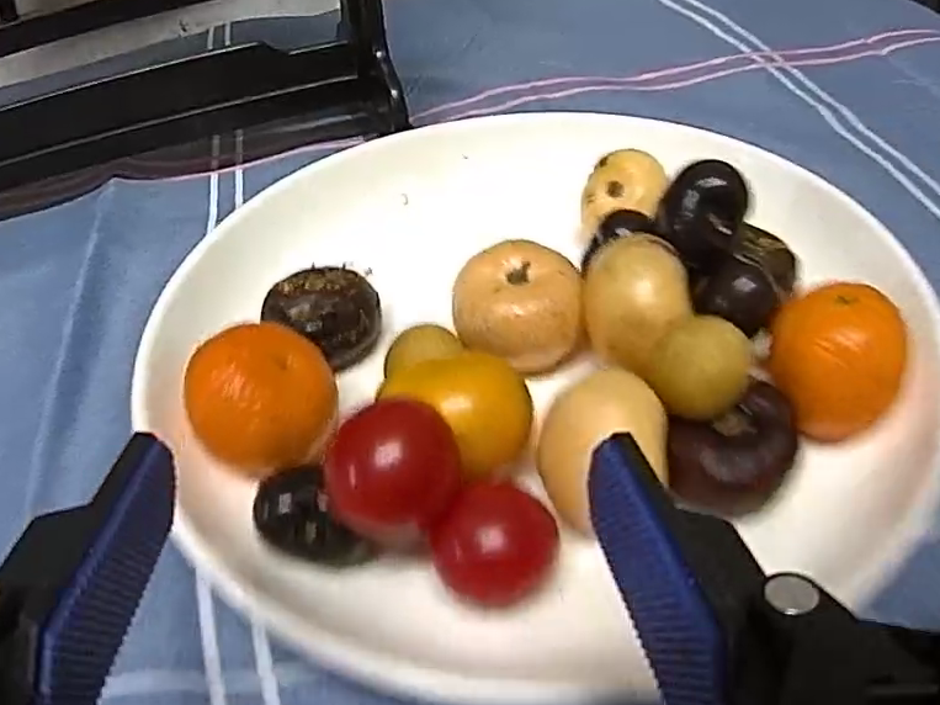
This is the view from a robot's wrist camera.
the white plate seen at (402,206) distance from the red round fruit seen at (394,456) ... 16.2 cm
grip width for the red round fruit seen at (394,456) ... 3.0 cm
the red round fruit seen at (394,456) compared to the white plate, nearer ... The red round fruit
